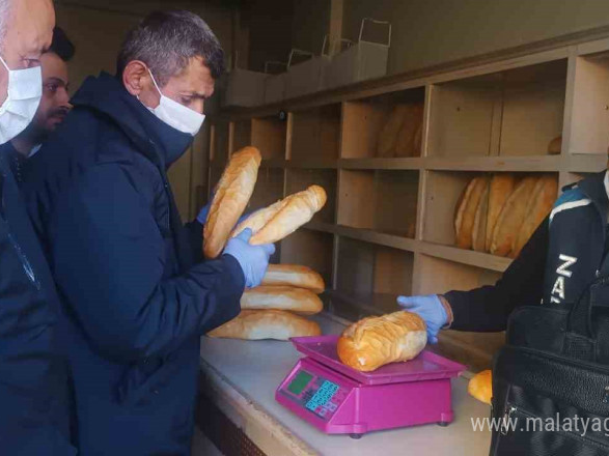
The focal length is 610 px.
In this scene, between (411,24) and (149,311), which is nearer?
(149,311)

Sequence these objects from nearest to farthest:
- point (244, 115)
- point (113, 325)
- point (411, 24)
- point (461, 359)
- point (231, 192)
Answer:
point (113, 325)
point (231, 192)
point (461, 359)
point (411, 24)
point (244, 115)

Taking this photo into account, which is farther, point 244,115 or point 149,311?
point 244,115

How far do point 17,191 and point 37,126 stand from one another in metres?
1.15

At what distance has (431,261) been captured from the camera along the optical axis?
2.41 meters

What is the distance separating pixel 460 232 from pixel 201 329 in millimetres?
1317

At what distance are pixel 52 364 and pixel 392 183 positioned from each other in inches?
87.5

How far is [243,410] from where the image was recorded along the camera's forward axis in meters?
1.56

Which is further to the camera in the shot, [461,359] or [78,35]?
[78,35]

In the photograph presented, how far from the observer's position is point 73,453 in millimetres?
1137

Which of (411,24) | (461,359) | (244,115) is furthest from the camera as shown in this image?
(244,115)

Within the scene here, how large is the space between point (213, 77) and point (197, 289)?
58 centimetres

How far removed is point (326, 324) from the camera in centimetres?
248

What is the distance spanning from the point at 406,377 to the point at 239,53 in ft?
13.7

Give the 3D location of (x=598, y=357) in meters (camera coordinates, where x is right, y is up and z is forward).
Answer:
(0.48, -0.21, 1.01)

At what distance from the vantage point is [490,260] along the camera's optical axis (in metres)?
2.06

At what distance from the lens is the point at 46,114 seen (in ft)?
7.30

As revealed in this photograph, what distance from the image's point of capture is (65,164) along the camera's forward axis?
1.32m

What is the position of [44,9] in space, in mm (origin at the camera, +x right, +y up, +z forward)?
(-432, 362, 997)

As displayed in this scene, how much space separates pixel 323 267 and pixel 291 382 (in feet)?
6.98

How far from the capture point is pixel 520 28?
2622mm

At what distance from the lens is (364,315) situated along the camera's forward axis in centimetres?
276

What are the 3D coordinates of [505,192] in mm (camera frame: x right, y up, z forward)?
(764, 136, 2322)
